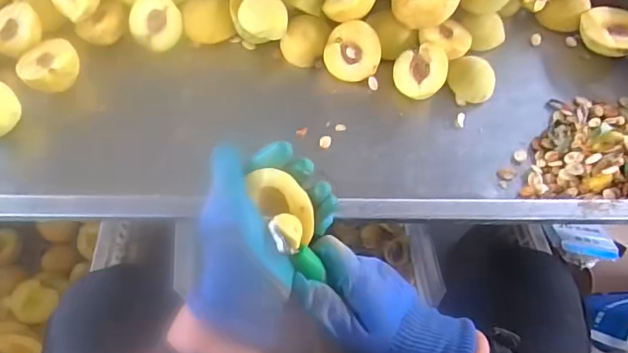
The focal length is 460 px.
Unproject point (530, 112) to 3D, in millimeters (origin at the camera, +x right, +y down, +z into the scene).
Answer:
(269, -79, 597)

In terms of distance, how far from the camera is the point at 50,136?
1.787 ft

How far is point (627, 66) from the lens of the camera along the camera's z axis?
0.628 metres

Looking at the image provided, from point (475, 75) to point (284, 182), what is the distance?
1.161ft

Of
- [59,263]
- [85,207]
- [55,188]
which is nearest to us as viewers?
[85,207]

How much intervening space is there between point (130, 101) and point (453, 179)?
0.412m

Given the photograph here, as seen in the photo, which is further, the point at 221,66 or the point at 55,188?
the point at 221,66

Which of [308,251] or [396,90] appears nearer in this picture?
[308,251]

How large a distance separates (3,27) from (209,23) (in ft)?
0.833

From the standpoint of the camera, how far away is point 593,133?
57.1cm

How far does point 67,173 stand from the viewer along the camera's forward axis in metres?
0.551

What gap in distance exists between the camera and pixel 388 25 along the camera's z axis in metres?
0.605

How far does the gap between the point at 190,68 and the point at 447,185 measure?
357 millimetres

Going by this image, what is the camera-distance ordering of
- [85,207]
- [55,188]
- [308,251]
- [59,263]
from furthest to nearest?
[59,263] > [55,188] > [85,207] > [308,251]

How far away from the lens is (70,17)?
22.56 inches

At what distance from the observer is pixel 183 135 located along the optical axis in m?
0.603

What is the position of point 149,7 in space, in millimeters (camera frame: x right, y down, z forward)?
(-205, -210, 572)

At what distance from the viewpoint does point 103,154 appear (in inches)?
22.44

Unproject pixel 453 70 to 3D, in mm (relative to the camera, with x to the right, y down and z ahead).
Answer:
(175, -133, 601)

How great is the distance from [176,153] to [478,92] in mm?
393

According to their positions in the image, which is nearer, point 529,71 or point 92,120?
point 92,120

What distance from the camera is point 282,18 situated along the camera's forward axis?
0.590 m

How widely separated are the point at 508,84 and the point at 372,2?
211mm
